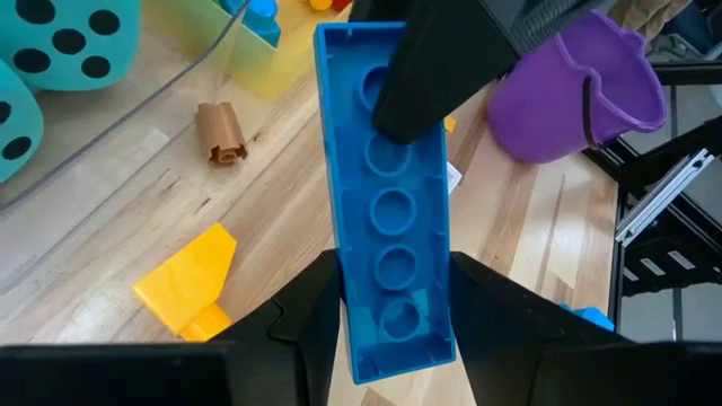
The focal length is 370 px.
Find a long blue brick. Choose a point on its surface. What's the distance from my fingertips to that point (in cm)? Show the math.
Where the fingertips would meet: pixel (397, 270), depth ≈ 11.0 cm
Long blue brick: pixel (386, 220), depth ≈ 9.7 cm
Ahead = object depth − fingertip depth = 9.7 − 11.0 = -1.3 cm
Right of the fingertips ≈ -0.4 cm
Down from the fingertips ≈ -1.5 cm
Total distance = √(ahead² + right² + down²) = √((-1.3)² + (-0.4)² + (-1.5)²) = 2.0 cm
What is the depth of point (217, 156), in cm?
28.1
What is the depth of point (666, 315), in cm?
186.1
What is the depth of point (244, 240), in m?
0.277
